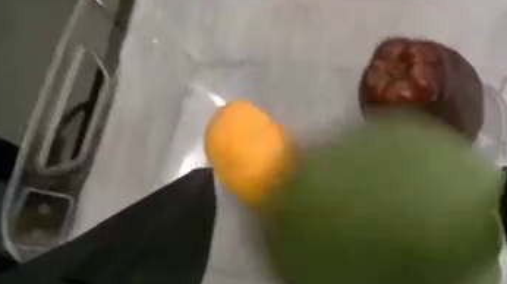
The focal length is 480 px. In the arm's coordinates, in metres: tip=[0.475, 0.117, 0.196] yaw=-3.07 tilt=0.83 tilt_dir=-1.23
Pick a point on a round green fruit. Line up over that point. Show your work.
Round green fruit: at (384, 227)
Going straight down, the gripper lands at: (362, 197)
Error right in the image ≈ 0.005 m
Error up in the image ≈ -0.007 m
Image right, in the arm's axes = (cos(yaw), sin(yaw)) = (cos(-3.07), sin(-3.07)) = (-0.997, -0.072)
Image up, in the arm's axes = (-sin(yaw), cos(yaw)) = (0.072, -0.997)
Move = error right · image right + error up · image up = 0.005 · (-0.997, -0.072) + (-0.007) · (0.072, -0.997) = (-0.005, 0.007) m
Target = tip + move = (0.475, 0.117) + (-0.005, 0.007) = (0.470, 0.124) m
Length of the move = √((-0.005)² + 0.007²) = 0.009 m
Lined up already (within 0.02 m)? 0.009 < 0.02, so yes
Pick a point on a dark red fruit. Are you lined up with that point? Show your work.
Dark red fruit: at (424, 81)
Going straight down, the gripper lands at: (362, 197)
Error right in the image ≈ 0.013 m
Error up in the image ≈ 0.088 m
Image right, in the arm's axes = (cos(yaw), sin(yaw)) = (cos(-3.07), sin(-3.07)) = (-0.997, -0.072)
Image up, in the arm's axes = (-sin(yaw), cos(yaw)) = (0.072, -0.997)
Move = error right · image right + error up · image up = 0.013 · (-0.997, -0.072) + 0.088 · (0.072, -0.997) = (-0.007, -0.089) m
Target = tip + move = (0.475, 0.117) + (-0.007, -0.089) = (0.468, 0.028) m
Length of the move = √((-0.007)² + (-0.089)²) = 0.089 m
Lined up (within 0.02 m)? 0.089 ≥ 0.02, so no
